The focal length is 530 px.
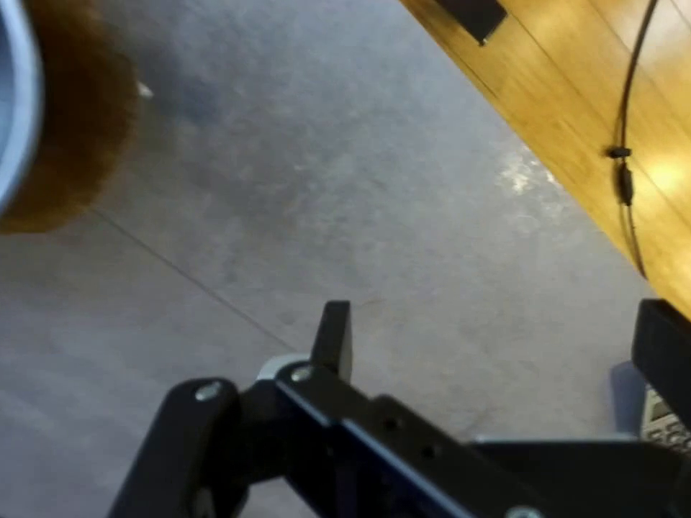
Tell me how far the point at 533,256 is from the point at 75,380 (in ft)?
1.102

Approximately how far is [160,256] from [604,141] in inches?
41.12

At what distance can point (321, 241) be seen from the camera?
1.202 feet

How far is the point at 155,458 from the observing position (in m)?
0.093

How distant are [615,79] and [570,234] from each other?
2.833 ft

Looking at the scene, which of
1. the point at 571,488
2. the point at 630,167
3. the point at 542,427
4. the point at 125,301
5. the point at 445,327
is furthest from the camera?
the point at 630,167

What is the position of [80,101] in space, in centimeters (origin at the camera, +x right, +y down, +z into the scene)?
(-13.5, -8.1, 28.6)

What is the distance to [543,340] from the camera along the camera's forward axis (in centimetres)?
41.4

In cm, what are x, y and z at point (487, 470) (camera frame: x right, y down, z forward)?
(2.1, 3.1, 7.6)

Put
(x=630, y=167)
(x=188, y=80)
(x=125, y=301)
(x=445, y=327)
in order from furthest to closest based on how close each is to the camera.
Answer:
(x=630, y=167)
(x=445, y=327)
(x=125, y=301)
(x=188, y=80)

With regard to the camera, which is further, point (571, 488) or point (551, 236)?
point (551, 236)

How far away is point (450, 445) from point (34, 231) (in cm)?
30.6

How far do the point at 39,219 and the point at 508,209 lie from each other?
29.5 cm

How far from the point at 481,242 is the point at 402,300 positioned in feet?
0.237

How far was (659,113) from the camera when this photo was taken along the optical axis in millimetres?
1091

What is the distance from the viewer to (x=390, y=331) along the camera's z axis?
393 millimetres

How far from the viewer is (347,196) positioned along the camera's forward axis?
0.359 meters

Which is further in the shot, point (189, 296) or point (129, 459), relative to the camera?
point (129, 459)

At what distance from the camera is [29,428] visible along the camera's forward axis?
0.385m

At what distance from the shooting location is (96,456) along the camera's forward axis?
398 millimetres

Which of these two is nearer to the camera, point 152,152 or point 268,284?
point 152,152

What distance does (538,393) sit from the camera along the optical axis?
1.406ft

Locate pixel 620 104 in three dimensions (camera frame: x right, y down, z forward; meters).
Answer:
(0.588, -0.331, 1.082)
